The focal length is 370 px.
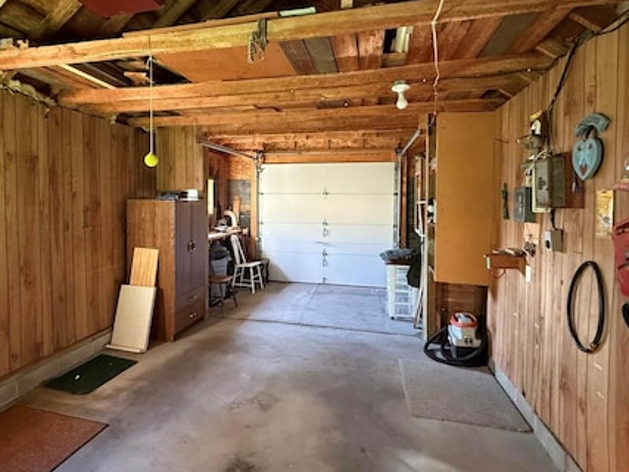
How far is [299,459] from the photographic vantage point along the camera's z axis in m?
2.34

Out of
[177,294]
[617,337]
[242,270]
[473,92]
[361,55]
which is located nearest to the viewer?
[617,337]

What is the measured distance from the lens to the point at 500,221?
11.5 ft

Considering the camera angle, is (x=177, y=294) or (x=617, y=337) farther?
(x=177, y=294)

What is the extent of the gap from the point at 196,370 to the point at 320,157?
4.58 meters

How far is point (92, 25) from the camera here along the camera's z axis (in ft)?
7.43

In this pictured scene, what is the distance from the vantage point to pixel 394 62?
8.46ft

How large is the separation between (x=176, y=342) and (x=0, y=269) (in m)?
1.88

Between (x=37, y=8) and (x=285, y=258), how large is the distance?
5632mm

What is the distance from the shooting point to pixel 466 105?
3590mm

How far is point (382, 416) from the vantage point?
112 inches

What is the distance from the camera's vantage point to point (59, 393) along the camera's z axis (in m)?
2.87

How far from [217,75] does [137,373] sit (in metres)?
2.65

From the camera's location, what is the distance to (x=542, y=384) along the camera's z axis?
105 inches

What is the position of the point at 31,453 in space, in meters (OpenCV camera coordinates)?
(-1.73, 1.32, 2.17)

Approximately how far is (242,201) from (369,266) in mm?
2737

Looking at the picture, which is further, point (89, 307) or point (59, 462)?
point (89, 307)

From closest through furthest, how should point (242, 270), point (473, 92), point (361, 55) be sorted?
1. point (361, 55)
2. point (473, 92)
3. point (242, 270)

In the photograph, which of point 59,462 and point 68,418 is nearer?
point 59,462

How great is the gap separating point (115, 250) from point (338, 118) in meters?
2.90

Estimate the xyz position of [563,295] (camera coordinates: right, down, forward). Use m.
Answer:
(1.40, 0.33, 2.38)

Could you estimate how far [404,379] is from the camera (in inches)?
135

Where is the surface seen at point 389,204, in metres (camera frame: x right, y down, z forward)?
(1.27, -0.60, 6.86)
